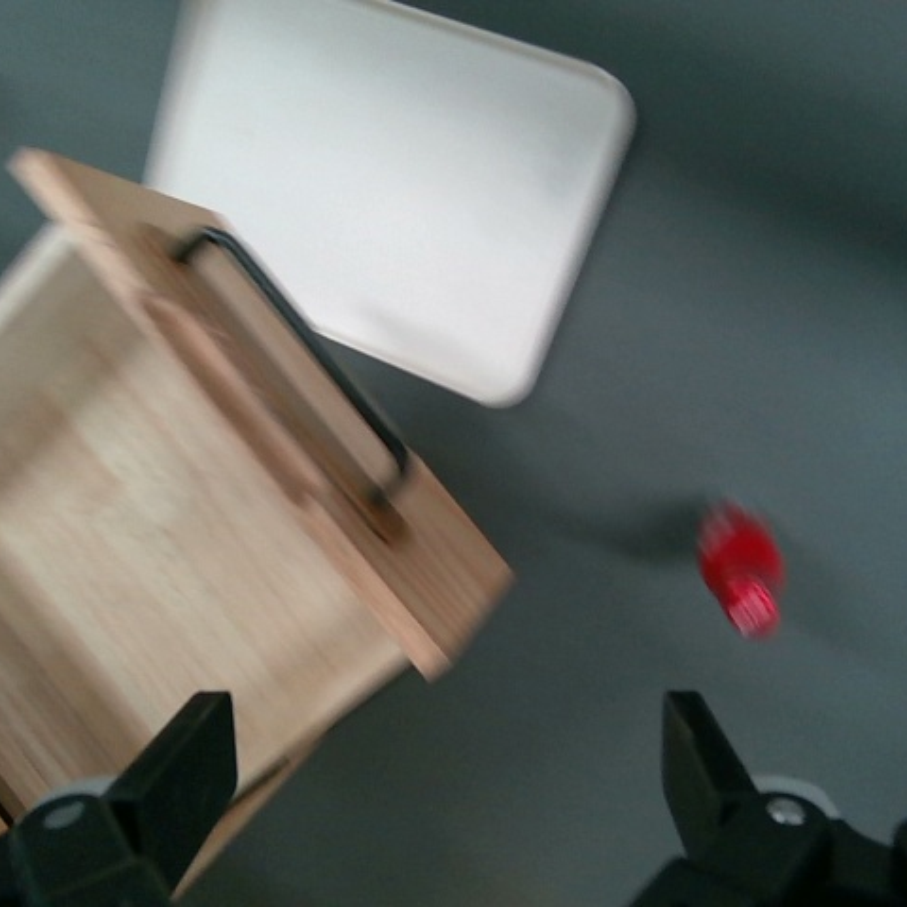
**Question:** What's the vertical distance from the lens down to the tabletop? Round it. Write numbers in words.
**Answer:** Sixty centimetres

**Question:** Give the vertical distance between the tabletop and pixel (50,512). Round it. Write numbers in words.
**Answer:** Twenty-five centimetres

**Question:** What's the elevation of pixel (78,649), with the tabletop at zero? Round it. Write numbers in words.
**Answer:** Twenty-five centimetres

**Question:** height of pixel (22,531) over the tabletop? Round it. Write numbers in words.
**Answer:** Twenty-five centimetres

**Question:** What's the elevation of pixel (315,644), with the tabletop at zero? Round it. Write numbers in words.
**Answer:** Twenty-six centimetres

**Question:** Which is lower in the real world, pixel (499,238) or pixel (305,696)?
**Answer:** Pixel (499,238)

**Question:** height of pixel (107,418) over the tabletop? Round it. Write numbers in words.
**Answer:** Twenty-five centimetres

